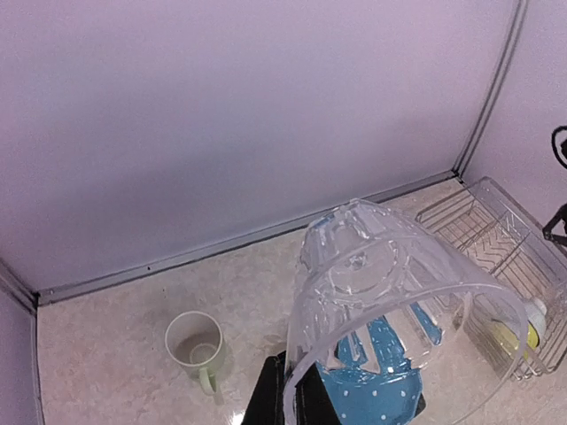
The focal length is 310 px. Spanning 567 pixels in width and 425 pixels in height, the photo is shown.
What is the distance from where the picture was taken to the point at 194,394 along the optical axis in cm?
42.0

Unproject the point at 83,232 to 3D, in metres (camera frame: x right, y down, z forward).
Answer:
(-0.357, 0.035, 0.478)

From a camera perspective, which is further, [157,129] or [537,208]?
[537,208]

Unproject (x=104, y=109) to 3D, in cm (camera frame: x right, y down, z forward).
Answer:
(-24.5, -14.1, 36.2)

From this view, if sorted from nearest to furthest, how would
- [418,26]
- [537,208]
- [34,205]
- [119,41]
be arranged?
[119,41] < [34,205] < [418,26] < [537,208]

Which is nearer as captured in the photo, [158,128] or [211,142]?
[158,128]

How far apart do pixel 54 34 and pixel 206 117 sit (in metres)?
0.25

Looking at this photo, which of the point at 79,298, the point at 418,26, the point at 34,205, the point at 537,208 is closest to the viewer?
the point at 34,205

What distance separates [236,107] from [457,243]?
22.41 inches

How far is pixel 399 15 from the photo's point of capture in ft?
1.44

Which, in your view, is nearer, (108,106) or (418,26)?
(108,106)

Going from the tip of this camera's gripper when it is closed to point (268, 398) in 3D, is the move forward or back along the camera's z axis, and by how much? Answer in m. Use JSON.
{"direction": "back", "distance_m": 0.025}

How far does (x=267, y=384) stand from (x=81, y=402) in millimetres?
526

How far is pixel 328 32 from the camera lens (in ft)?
1.38

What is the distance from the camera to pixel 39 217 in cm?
41.4

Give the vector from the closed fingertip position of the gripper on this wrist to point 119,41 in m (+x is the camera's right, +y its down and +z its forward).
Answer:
(-0.207, -0.264, 0.216)

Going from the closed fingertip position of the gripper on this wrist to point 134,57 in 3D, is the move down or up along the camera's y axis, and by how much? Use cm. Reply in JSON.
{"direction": "up", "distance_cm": 24.9}

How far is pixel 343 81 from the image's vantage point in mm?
497

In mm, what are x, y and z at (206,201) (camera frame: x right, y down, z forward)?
(-141, -21, 559)

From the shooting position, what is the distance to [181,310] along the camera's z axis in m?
0.52

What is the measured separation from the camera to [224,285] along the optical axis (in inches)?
22.14

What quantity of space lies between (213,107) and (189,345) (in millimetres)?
373

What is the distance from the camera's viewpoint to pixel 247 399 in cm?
42.2

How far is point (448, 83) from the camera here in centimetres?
59.9

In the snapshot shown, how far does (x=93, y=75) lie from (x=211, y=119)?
0.19 meters

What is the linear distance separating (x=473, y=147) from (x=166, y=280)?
87.8 centimetres

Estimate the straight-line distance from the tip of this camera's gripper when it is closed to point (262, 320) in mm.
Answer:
447
